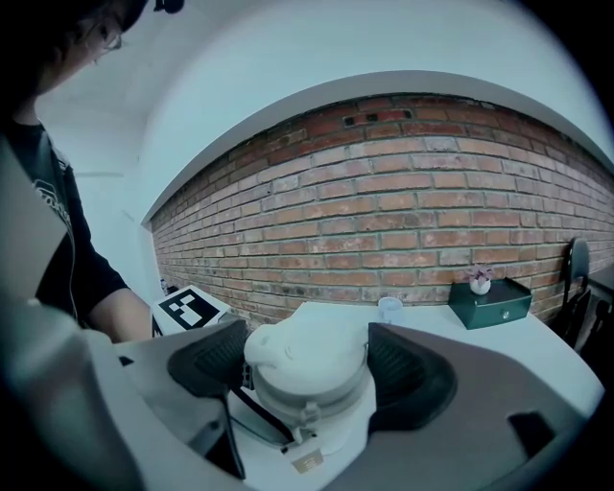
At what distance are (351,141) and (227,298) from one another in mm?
930

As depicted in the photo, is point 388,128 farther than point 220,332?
Yes

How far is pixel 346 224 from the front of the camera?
439 mm

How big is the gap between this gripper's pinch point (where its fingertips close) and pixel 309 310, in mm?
404

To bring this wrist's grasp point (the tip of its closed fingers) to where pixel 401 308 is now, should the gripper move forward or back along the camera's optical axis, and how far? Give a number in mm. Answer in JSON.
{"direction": "forward", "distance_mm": 242}

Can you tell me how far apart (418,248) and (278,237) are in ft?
1.55

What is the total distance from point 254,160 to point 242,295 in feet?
2.09

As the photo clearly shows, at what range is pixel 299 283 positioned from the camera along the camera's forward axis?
0.54 meters

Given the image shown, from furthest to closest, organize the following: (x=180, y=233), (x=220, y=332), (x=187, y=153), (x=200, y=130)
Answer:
(x=180, y=233), (x=187, y=153), (x=200, y=130), (x=220, y=332)

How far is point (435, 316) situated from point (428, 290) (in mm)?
87

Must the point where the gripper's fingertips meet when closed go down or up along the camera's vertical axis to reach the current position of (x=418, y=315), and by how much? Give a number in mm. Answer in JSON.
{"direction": "down", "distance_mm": 140}

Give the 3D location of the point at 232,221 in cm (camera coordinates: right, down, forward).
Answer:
(-35.0, -13.5, 62.9)

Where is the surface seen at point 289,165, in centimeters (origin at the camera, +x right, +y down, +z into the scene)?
(-6.5, -30.5, 47.7)

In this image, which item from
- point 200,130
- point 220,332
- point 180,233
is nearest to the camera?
point 220,332

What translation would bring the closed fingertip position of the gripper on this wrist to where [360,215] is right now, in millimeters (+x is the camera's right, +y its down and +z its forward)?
(167, -158, 313)

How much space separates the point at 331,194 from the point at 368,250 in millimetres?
213

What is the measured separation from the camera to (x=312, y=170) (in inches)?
17.70

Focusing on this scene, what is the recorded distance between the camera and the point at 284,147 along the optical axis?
0.47 m

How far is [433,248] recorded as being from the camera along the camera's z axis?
348 millimetres

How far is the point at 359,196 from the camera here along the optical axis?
16.23 inches

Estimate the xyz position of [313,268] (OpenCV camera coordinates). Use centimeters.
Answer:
(2.1, 6.8, 51.0)

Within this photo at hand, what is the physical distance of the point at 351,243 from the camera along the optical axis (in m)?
0.44

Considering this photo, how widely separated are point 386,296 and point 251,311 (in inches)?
24.21

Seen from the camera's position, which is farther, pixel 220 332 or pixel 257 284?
pixel 257 284

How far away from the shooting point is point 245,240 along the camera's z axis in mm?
614

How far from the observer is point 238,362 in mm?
69

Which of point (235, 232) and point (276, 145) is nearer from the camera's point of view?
point (276, 145)
